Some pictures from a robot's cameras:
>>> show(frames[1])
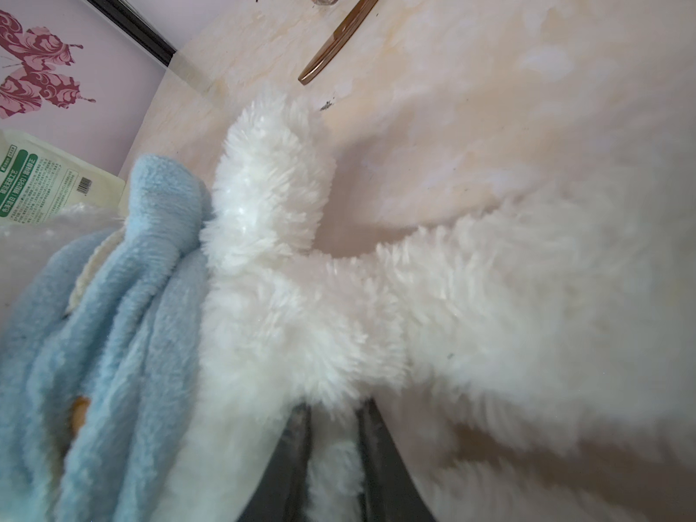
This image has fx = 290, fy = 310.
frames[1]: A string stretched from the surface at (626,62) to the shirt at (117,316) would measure 21.1 centimetres.
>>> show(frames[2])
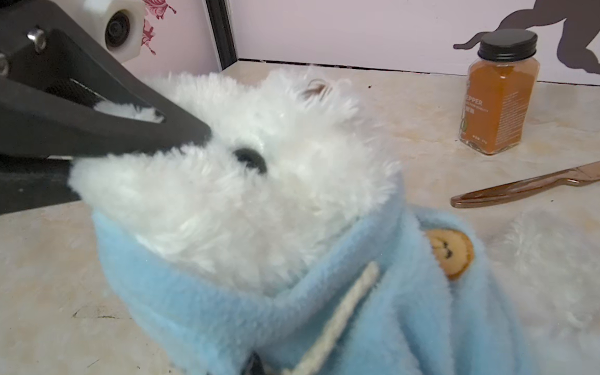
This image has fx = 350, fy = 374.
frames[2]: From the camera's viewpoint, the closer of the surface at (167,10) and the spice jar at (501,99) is the spice jar at (501,99).
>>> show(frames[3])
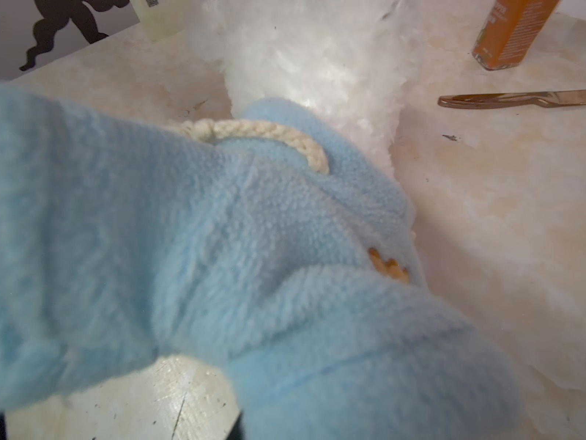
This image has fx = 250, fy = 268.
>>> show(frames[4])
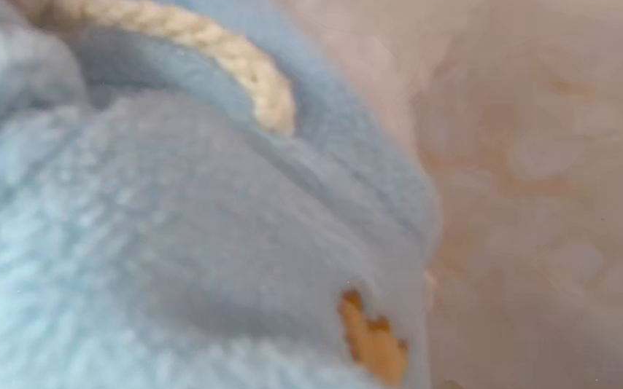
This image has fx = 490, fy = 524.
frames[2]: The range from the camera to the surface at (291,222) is 9.5 centimetres.
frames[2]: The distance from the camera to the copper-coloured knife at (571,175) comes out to 36.5 centimetres.
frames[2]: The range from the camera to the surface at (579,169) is 36.9 centimetres.
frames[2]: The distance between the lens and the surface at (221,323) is 7.6 centimetres.
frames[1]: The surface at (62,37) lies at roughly 50.6 centimetres from the camera.
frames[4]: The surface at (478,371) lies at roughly 21.8 centimetres from the camera.
